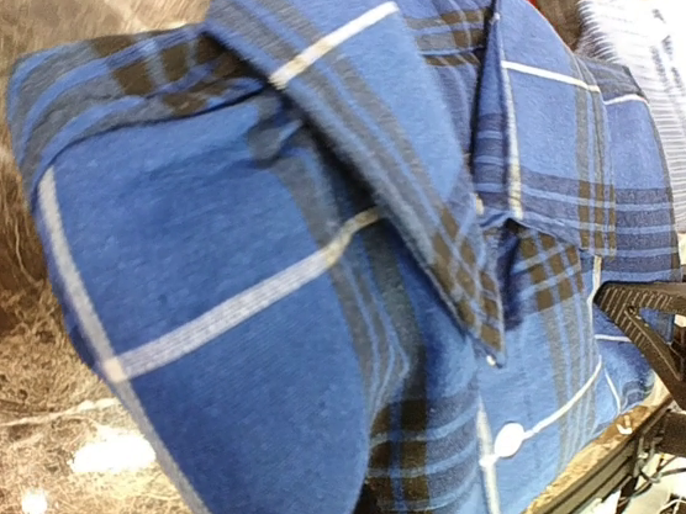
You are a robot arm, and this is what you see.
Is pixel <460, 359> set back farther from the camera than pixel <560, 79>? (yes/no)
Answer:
no
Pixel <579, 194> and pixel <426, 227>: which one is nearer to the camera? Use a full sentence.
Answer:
For pixel <579, 194> versus pixel <426, 227>, closer to the camera is pixel <426, 227>.
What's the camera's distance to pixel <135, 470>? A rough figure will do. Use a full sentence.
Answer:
Pixel <135, 470> appears at a camera distance of 16 cm.
